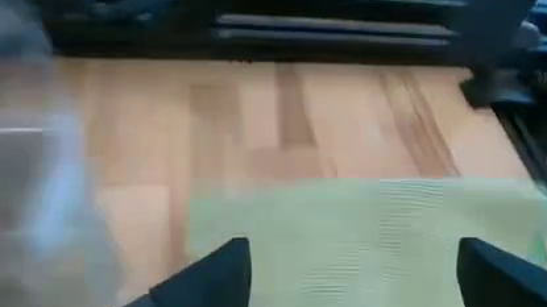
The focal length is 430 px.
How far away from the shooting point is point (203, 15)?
0.865 feet

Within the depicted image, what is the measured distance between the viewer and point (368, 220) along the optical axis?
20.8 centimetres

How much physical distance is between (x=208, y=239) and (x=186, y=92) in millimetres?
98

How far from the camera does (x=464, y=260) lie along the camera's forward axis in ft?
0.319

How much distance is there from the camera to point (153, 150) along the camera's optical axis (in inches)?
8.95

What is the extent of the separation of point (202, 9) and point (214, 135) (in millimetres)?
77

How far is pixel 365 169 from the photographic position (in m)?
0.234

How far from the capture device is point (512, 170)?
246 mm

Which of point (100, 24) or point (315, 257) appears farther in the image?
point (100, 24)

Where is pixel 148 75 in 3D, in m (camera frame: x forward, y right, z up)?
(0.263, -0.072, 0.045)

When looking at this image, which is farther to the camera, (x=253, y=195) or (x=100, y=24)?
(x=100, y=24)

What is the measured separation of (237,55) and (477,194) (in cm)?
16.7

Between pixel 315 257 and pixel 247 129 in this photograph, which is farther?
pixel 247 129

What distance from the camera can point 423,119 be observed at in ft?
0.874

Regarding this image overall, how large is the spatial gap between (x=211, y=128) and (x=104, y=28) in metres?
0.090

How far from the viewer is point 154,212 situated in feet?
0.670

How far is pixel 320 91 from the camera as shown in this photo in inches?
10.70

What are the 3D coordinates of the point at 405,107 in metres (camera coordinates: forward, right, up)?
(0.272, 0.086, 0.030)

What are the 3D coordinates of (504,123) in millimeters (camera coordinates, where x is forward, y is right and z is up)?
(275, 156, 21)

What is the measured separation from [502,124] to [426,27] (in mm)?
88

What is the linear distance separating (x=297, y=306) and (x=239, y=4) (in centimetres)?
19.3
